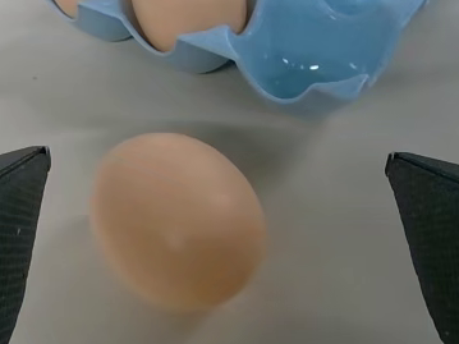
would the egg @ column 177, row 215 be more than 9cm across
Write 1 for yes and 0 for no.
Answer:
0
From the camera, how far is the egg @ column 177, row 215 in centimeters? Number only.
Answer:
11.1
